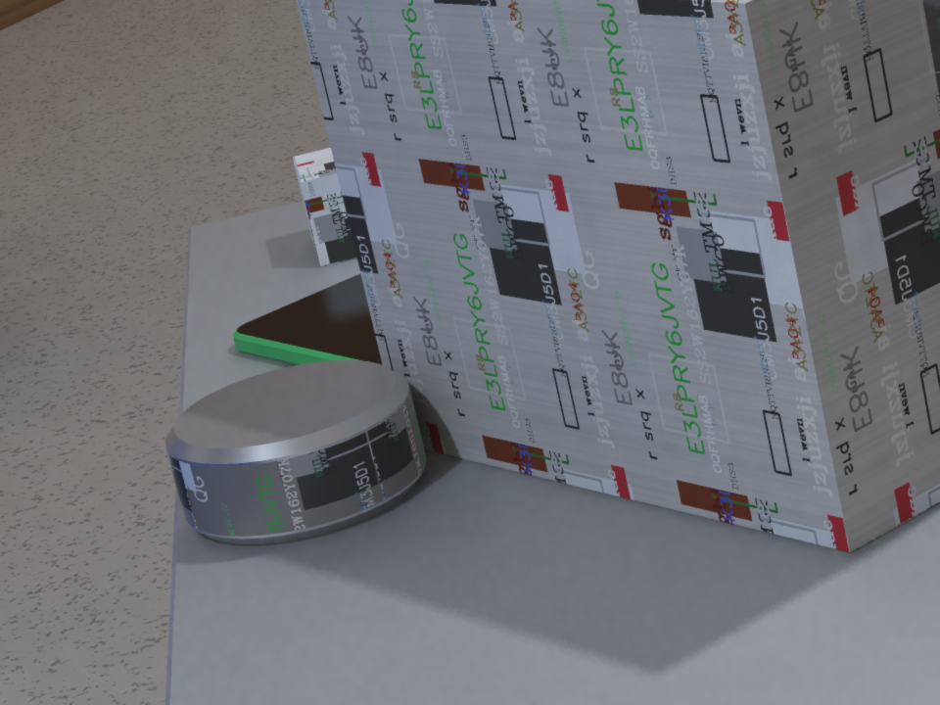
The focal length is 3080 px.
Q1. How far is the can at pixel <296, 451> from me, looking through this camera?
A) 185.6 cm
B) 100.6 cm
A1. B

Q2. How far is the can at pixel <296, 451> away from the surface at <351, 290>?
A) 24.8 cm
B) 16.5 cm
A2. A

Q3. Which lies at a shorter distance from the camera: the surface at <351, 290> or the surface at <418, 139>?
A) the surface at <351, 290>
B) the surface at <418, 139>
A3. B

Q4. Between the surface at <192, 143> and the surface at <429, 187>, which is nearer the lens?
A) the surface at <192, 143>
B) the surface at <429, 187>
A4. B

